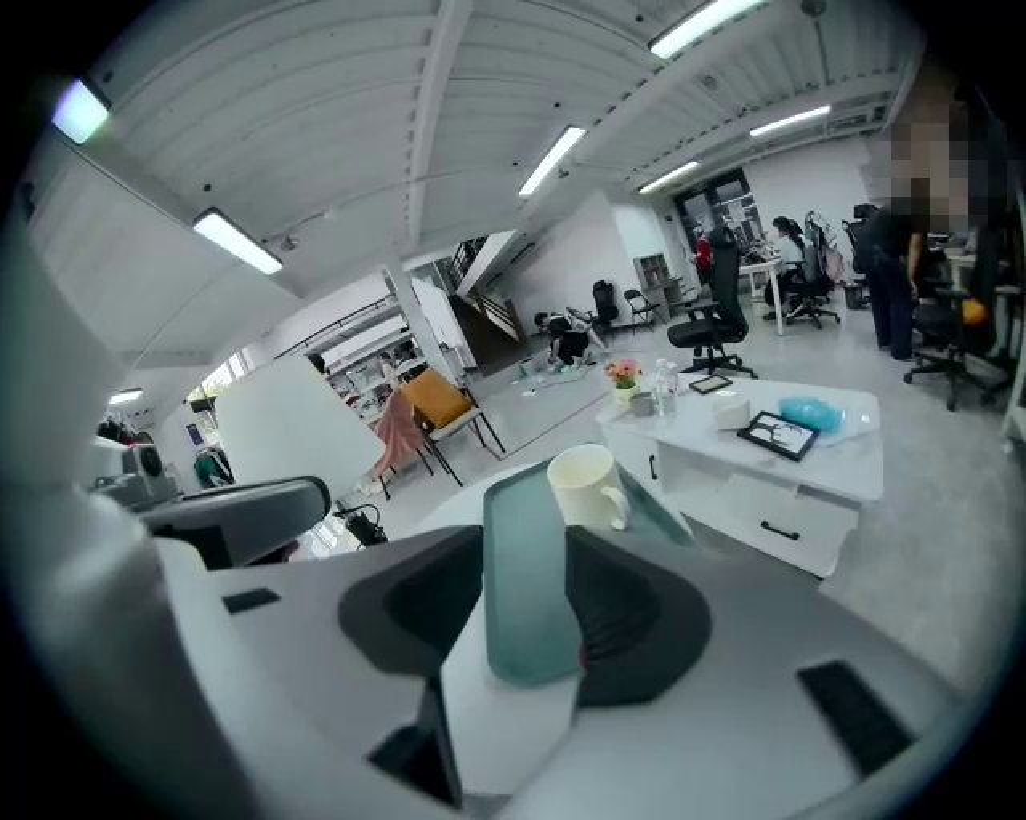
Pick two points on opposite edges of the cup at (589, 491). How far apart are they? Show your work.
Physical size ≈ 7.5 cm
Opposite edges: (557, 502), (620, 481)
Size in the image = √((620 − 557)² + (502 − 481)²) = 66 px
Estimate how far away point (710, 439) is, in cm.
62.7
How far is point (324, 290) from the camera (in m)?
2.809
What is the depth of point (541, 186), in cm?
306.4
